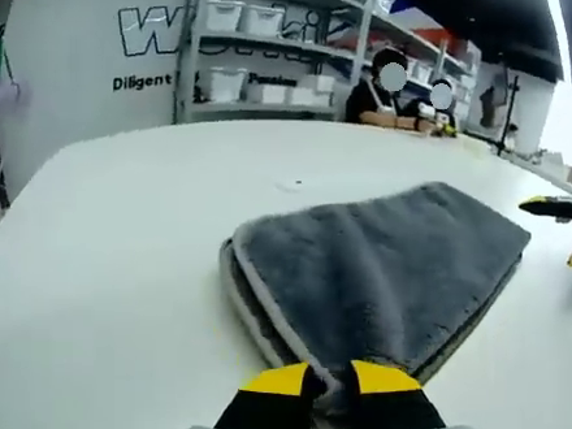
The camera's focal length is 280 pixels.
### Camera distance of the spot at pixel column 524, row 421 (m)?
That's 0.089 m.

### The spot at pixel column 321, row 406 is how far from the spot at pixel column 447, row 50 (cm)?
~558.2 cm

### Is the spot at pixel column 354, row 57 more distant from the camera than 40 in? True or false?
true

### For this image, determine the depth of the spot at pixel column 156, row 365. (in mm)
It's about 136 mm away.

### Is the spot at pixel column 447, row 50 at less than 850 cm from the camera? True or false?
true

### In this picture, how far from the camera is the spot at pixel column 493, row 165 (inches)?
I'd estimate 38.7 in.

